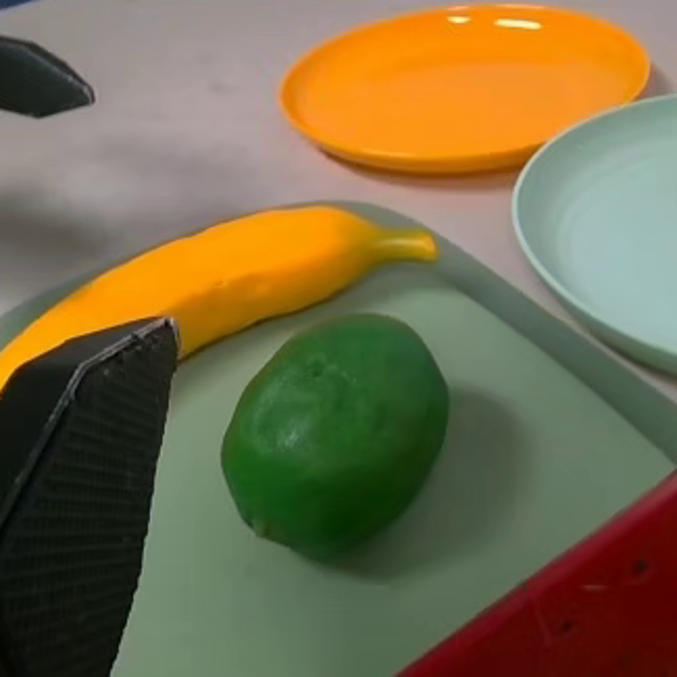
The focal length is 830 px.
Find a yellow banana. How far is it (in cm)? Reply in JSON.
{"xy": [261, 265], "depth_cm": 29.0}
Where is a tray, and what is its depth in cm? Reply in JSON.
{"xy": [253, 644], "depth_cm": 20.4}
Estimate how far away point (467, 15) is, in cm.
53.3
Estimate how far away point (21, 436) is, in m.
0.068
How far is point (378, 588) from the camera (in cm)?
21.1
